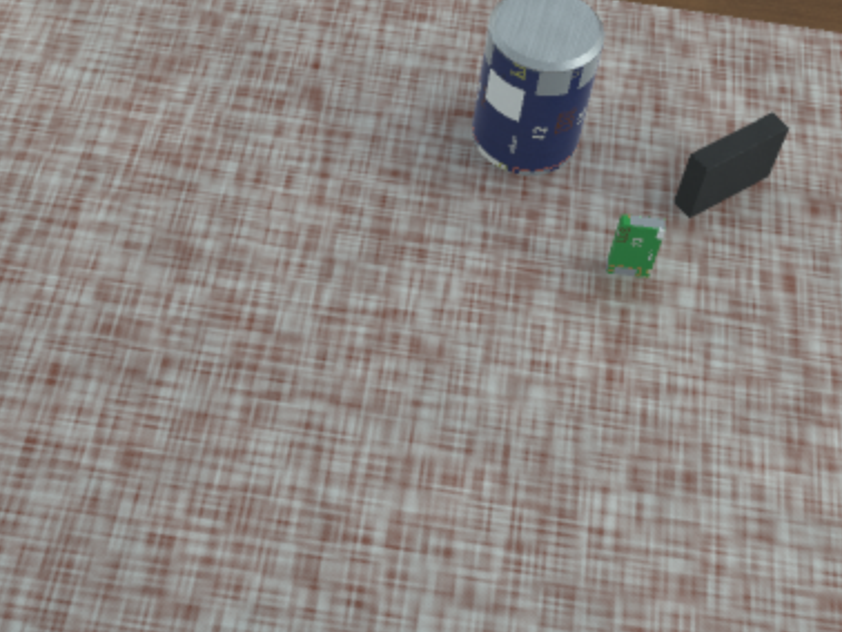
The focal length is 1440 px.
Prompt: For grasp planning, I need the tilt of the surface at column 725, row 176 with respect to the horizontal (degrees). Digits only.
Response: 90

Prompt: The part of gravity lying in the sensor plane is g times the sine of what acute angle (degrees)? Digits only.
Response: 34

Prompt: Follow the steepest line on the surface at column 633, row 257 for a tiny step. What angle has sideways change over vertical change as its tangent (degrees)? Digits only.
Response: 0

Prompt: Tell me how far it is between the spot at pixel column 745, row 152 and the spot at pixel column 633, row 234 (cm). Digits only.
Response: 10.3

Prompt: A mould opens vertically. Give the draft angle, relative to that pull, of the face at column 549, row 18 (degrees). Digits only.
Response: 90

